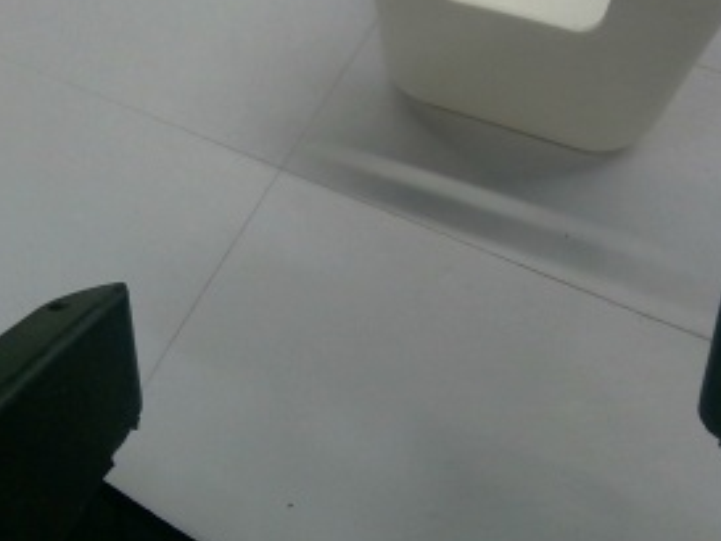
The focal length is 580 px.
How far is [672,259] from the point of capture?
0.168 metres

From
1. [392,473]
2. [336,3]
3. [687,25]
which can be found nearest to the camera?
[687,25]

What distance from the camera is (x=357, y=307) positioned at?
0.173 metres

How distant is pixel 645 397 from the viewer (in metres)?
0.155

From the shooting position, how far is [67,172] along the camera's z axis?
0.204 metres

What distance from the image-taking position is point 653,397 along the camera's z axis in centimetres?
15.5

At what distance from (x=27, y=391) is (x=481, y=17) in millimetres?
129

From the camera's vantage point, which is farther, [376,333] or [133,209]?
[133,209]

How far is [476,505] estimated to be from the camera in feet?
0.491

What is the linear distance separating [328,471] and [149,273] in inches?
3.36

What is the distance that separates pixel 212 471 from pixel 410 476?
2.18 inches

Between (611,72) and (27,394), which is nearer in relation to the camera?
(27,394)

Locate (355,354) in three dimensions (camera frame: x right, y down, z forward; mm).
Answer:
(-2, 25, 168)

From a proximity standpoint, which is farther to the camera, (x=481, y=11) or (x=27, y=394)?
(x=481, y=11)

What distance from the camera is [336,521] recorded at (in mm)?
152

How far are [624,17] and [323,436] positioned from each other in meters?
0.128

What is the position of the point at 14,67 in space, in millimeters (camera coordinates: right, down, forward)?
(-136, -80, 226)

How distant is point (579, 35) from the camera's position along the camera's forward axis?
0.134 m

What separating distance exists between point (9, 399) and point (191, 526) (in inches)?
4.41

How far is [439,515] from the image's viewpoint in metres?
0.150

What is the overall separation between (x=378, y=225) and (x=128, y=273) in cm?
8.3

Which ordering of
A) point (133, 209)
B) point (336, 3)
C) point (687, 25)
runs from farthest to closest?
point (336, 3)
point (133, 209)
point (687, 25)

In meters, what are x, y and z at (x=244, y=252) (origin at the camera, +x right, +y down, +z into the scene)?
(-0.037, -0.006, 0.184)
